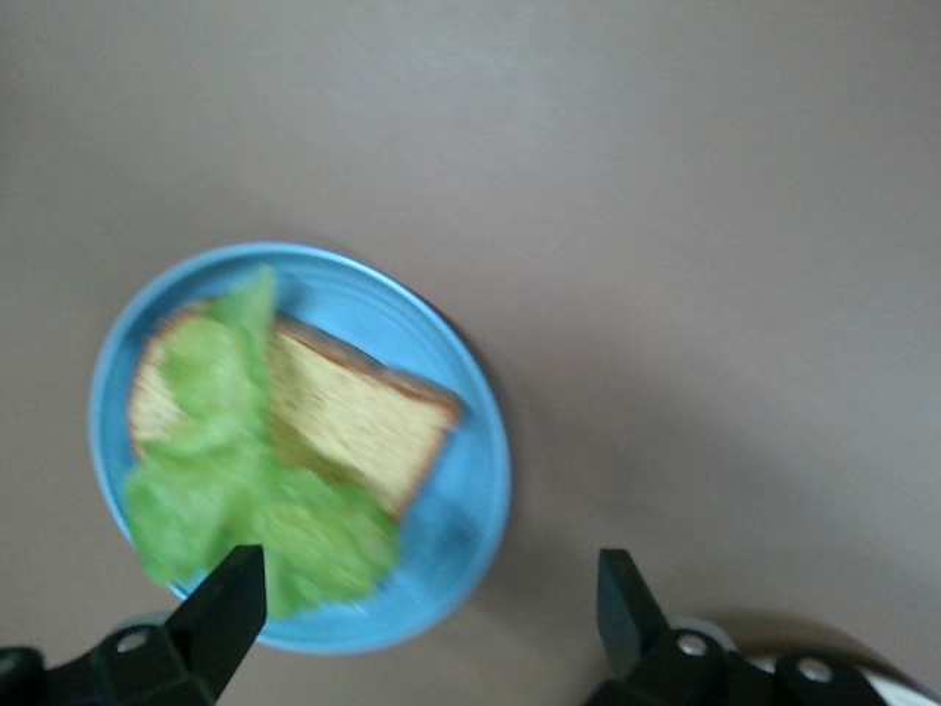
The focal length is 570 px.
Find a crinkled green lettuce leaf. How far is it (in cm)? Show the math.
Position in the image: (210, 491)
Edges: (168, 338), (299, 609)
Apparent span = √((299 - 168)² + (609 - 338)²) = 301 px
True span ≈ 13.6 cm
Distance from the camera = focal length · true span / apparent span = 570 · 13.6 / 301 = 25.8 cm
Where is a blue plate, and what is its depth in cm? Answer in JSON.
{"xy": [452, 525], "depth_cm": 26.9}
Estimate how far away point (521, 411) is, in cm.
26.0
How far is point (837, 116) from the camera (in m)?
0.217
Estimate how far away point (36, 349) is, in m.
0.292
